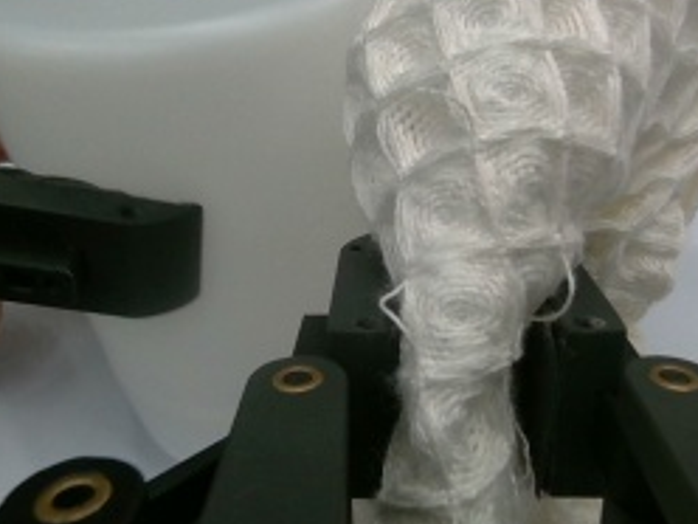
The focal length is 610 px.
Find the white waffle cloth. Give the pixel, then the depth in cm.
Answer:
(538, 195), 7.3 cm

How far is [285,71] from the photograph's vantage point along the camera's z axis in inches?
4.73

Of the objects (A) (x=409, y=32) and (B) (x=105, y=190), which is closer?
(A) (x=409, y=32)

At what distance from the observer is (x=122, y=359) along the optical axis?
17.3 centimetres

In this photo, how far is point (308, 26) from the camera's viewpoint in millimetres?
119

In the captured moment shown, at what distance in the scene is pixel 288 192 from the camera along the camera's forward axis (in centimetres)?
13.5

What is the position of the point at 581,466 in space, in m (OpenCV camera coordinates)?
(0.031, 0.027, 0.079)

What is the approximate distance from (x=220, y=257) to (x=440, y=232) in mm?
77

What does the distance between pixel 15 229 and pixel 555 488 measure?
0.363ft

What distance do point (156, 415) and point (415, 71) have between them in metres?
0.139

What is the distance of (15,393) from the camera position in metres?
0.216

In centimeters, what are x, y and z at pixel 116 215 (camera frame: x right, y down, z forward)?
(-4.4, -0.9, 12.2)

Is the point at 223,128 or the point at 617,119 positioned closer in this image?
the point at 617,119

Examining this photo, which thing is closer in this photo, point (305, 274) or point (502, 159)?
point (502, 159)

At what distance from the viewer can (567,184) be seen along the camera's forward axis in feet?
0.243

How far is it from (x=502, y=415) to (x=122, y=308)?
8.7 centimetres

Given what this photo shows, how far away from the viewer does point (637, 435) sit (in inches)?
2.60

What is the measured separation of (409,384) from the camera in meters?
0.078
